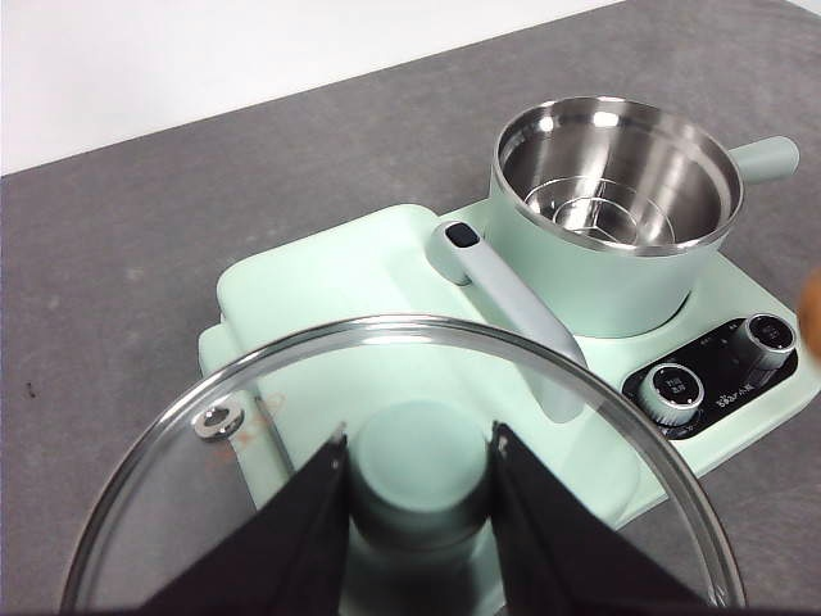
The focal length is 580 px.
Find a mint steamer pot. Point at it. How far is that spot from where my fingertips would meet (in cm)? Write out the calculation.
Where the fingertips would meet: at (424, 448), depth: about 12.3 cm
Mint steamer pot: at (617, 198), depth: about 44.3 cm
Ahead = object depth - fingertip depth = 44.3 - 12.3 = 32.0 cm
Right of the fingertips: about 14.9 cm
Down from the fingertips: about -11.3 cm
Total distance = sqrt(ahead^2 + right^2 + down^2) = sqrt(32.0^2 + 14.9^2 + (-11.3)^2) = 37.1 cm
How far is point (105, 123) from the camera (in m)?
0.596
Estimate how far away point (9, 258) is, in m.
0.506
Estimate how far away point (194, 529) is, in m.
0.158
